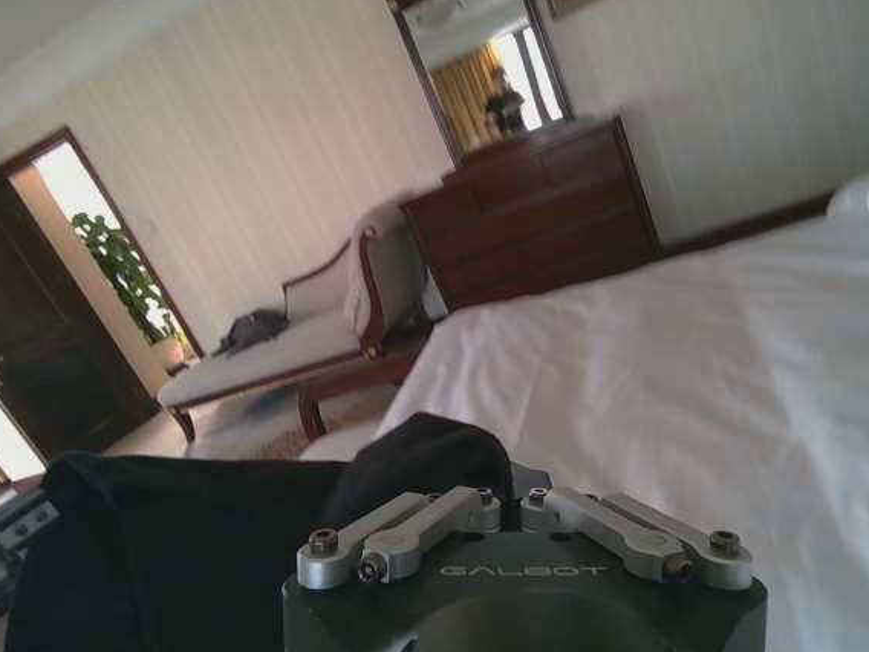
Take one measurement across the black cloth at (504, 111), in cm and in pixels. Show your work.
True size ≈ 20.1 cm
Edge pixels: (504, 94), (506, 134)
Apparent size = sqrt((506 - 504)^2 + (134 - 94)^2) = 40 px
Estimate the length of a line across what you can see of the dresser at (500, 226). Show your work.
True size ≈ 112.9 cm
Edge pixels: (423, 251), (640, 182)
Apparent size = sqrt((640 - 423)^2 + (251 - 182)^2) = 228 px
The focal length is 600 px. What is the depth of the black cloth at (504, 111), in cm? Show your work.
Depth = focal length * true size / apparent size = 600 * 20.1 / 40 = 301.5 cm
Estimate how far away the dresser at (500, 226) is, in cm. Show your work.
Depth = focal length * true size / apparent size = 600 * 112.9 / 228 = 297.1 cm
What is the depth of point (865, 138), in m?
2.900
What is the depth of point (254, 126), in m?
3.569
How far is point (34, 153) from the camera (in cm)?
400.8
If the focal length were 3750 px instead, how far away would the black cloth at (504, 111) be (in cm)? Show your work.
Depth = focal length * true size / apparent size = 3750 * 20.1 / 40 = 1884.4 cm
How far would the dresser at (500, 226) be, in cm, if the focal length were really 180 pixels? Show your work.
Depth = focal length * true size / apparent size = 180 * 112.9 / 228 = 89.1 cm
